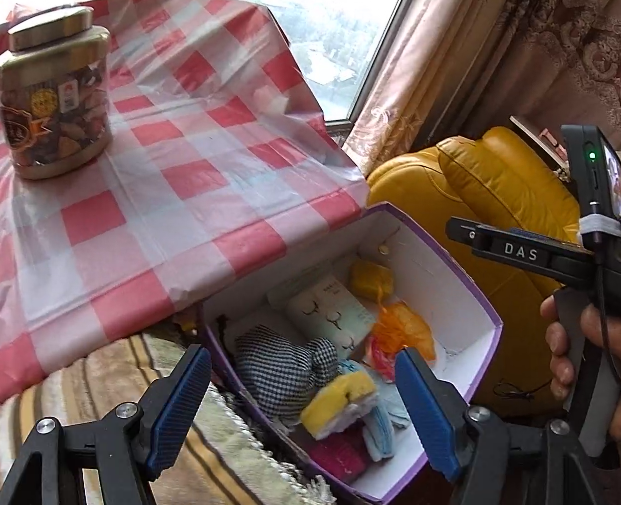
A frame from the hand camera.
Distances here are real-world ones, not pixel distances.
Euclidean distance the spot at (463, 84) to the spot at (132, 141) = 64.8 inches
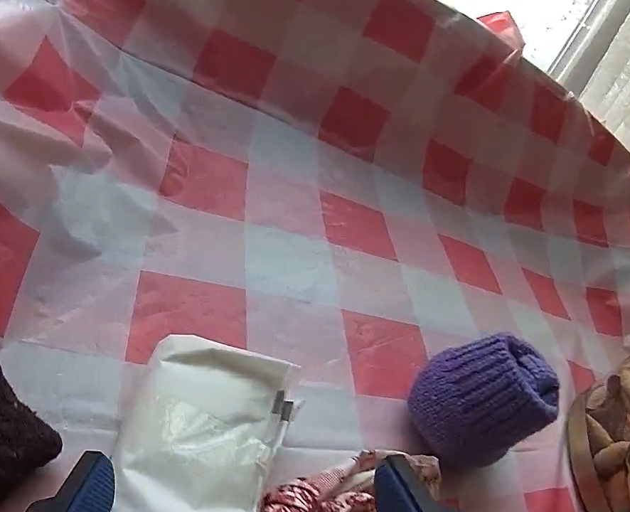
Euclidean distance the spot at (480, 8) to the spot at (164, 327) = 17.5 inches
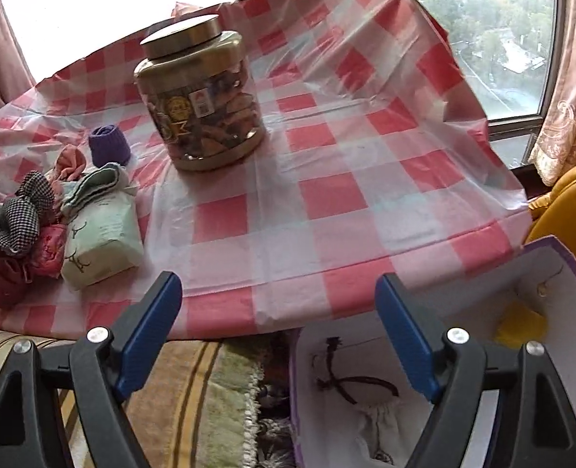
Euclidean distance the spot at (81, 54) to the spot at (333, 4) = 25.3 inches
